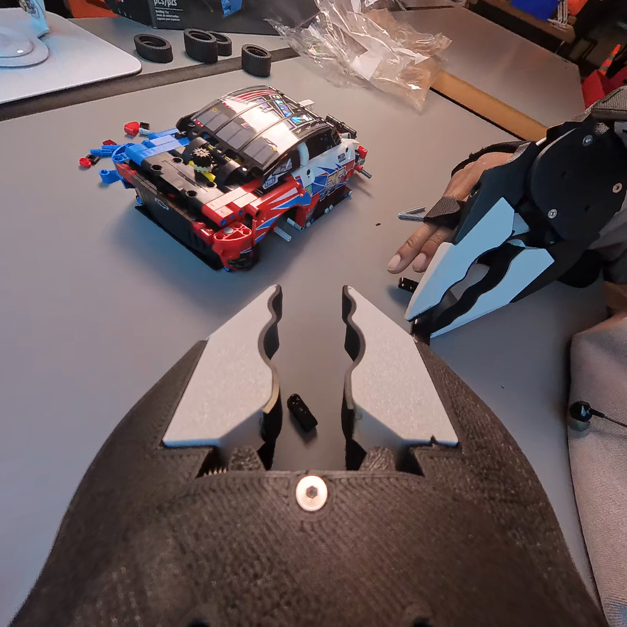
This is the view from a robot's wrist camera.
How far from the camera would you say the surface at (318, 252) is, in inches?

~9.5 inches

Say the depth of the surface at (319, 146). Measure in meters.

~0.247 meters

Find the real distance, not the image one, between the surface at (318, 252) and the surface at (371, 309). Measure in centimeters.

~14.1 centimeters

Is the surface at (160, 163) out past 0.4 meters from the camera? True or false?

false

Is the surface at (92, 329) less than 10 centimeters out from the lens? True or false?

false

